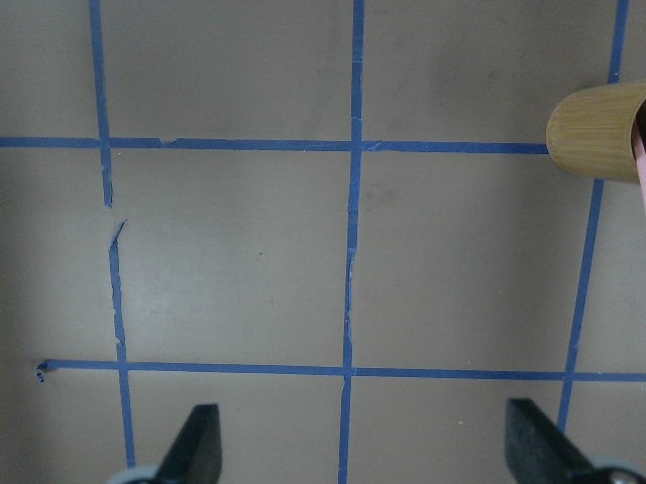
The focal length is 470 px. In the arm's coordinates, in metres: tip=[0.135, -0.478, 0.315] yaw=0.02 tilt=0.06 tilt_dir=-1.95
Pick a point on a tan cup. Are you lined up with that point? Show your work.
Tan cup: at (590, 123)
Where the gripper would land: (344, 248)
Error right in the image ≈ 0.196 m
Error up in the image ≈ 0.110 m
Image right, in the arm's axes = (cos(yaw), sin(yaw)) = (cos(0.02), sin(0.02)) = (1.000, 0.020)
Image up, in the arm's axes = (-sin(yaw), cos(yaw)) = (-0.020, 1.000)
Move = error right * image right + error up * image up = 0.196 * (1.000, 0.020) + 0.110 * (-0.020, 1.000) = (0.194, 0.114) m
New position = tip + move = (0.135, -0.478) + (0.194, 0.114) = (0.329, -0.364) m
Length of the move = sqrt(0.194^2 + 0.114^2) = 0.225 m
Lined up (within 0.02 m)? 0.225 >= 0.02, so no
